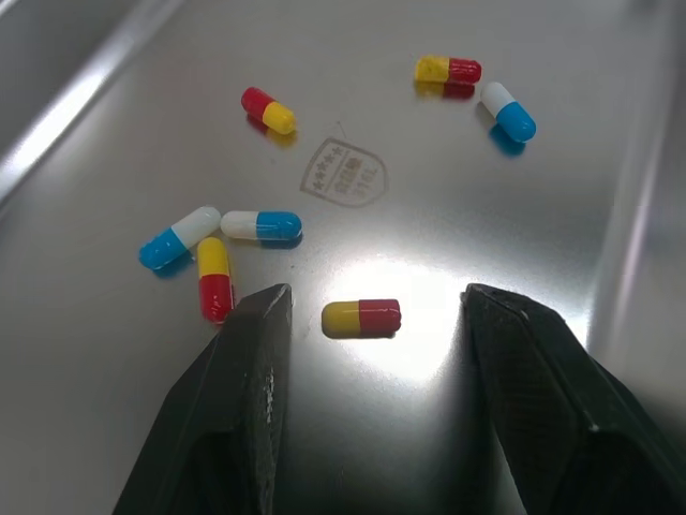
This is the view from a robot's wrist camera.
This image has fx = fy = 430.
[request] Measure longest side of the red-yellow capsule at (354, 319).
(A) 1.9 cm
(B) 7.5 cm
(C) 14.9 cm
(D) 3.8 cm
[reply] (A) 1.9 cm
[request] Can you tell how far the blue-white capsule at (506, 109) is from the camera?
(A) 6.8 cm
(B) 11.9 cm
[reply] (B) 11.9 cm
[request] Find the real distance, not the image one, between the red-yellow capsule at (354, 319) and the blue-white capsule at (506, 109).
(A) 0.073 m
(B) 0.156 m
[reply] (A) 0.073 m
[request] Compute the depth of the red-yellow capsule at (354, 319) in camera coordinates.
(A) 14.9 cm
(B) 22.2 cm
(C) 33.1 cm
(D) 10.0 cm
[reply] (D) 10.0 cm
